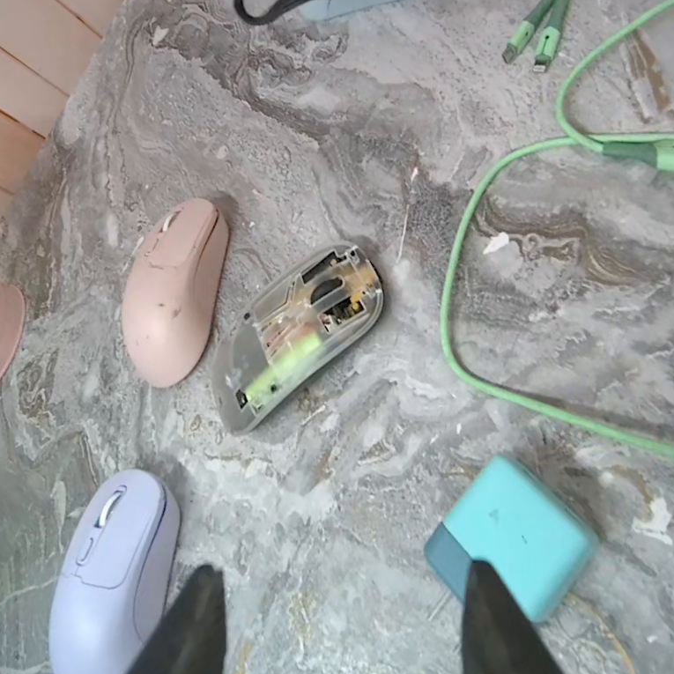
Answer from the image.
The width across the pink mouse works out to 5.2cm.
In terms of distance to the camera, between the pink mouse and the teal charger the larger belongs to the pink mouse.
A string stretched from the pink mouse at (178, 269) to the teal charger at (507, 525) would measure 22.2cm.
